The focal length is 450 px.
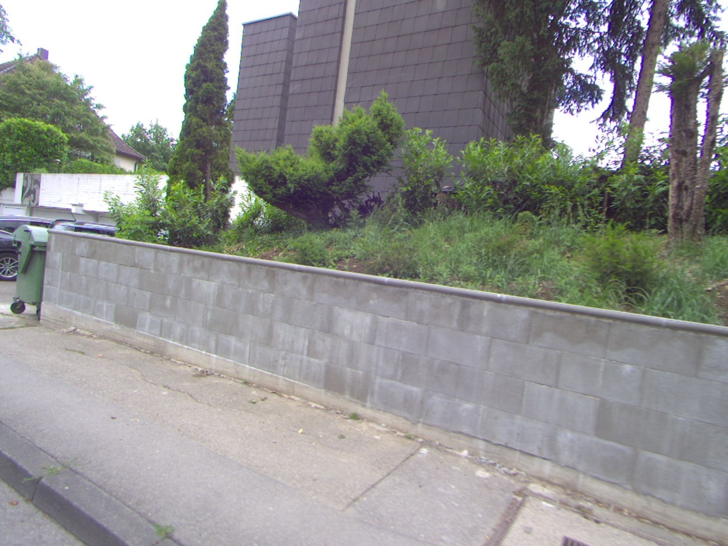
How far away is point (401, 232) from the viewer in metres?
6.53

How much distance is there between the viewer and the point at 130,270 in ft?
19.0

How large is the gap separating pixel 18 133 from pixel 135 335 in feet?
63.9

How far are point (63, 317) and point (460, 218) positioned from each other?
602 cm

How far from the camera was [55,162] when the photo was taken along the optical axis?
68.6 ft

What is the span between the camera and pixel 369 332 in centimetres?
390

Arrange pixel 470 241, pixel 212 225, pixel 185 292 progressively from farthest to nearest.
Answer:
pixel 212 225 → pixel 470 241 → pixel 185 292

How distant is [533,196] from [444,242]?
185 centimetres

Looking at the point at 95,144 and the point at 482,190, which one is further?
the point at 95,144

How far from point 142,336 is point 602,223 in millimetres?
6816

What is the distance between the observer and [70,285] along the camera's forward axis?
6556mm

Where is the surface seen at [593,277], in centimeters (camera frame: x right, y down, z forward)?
(239, 4, 464)

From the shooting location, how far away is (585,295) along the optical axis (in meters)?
4.29

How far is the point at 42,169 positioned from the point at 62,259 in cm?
1743

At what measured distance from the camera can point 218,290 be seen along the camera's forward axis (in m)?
4.92

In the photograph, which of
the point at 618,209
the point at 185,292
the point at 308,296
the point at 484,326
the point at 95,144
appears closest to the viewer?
the point at 484,326

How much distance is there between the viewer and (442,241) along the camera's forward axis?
6119mm

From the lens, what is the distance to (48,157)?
2056 cm

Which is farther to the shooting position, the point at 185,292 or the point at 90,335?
the point at 90,335

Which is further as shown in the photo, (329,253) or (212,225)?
(212,225)

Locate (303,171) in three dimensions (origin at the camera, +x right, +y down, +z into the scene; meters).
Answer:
(-0.91, -1.49, 6.89)

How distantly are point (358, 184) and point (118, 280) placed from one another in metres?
3.63

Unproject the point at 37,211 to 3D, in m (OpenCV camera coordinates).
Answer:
(-14.50, -2.62, 20.24)
